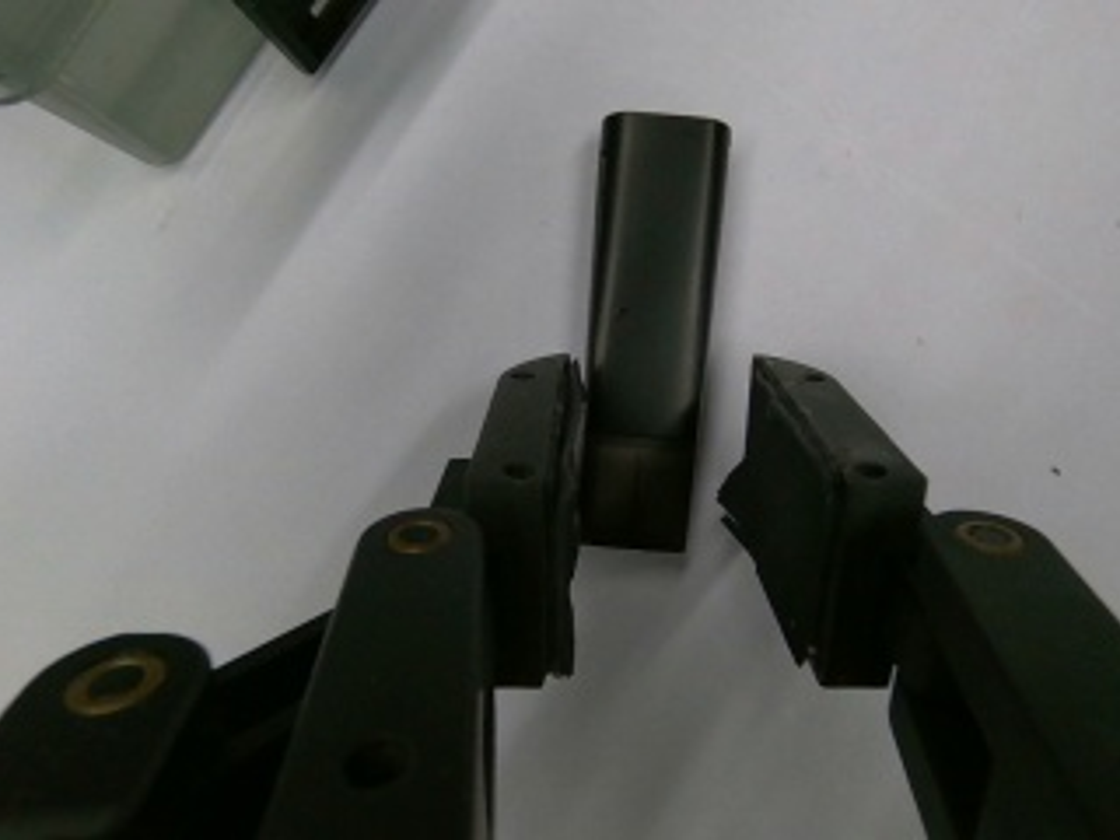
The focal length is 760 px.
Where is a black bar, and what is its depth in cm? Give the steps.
Location: (663, 159)
Edges: (631, 548), (667, 115)
Apparent size = sqrt((667 - 631)**2 + (548 - 115)**2) = 434 px
Real size ~ 6.0 cm
Depth = focal length * real size / apparent size = 760 * 6.0 / 434 = 10.5 cm
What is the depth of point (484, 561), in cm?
6.8
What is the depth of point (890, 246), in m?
0.114
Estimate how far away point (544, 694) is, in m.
0.114
